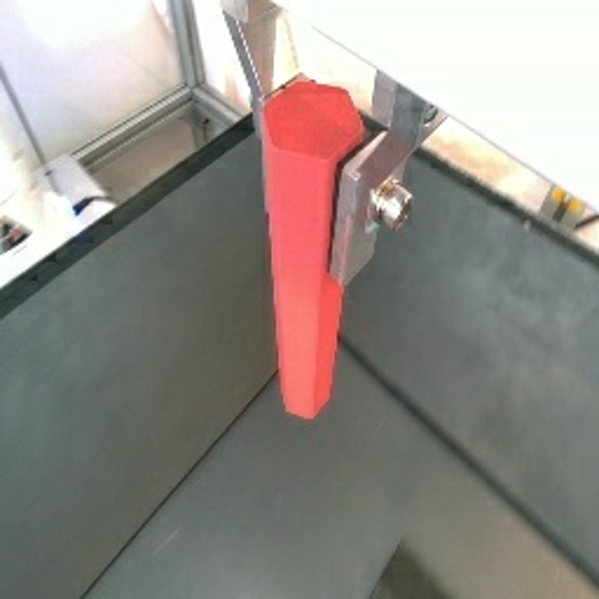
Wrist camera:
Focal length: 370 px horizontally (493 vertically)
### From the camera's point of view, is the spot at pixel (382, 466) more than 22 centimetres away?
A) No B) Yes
B

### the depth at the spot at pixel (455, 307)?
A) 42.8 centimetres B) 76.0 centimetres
A

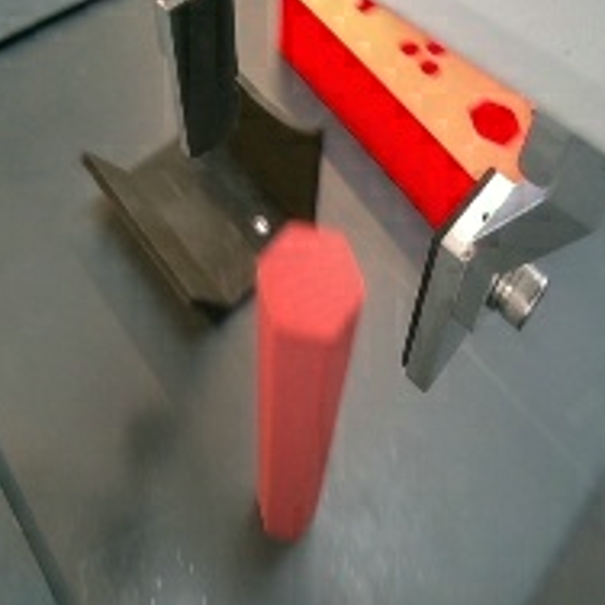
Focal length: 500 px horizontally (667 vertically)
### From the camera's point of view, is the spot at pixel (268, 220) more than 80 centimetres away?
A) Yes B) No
B

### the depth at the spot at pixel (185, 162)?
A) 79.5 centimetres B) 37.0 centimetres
B

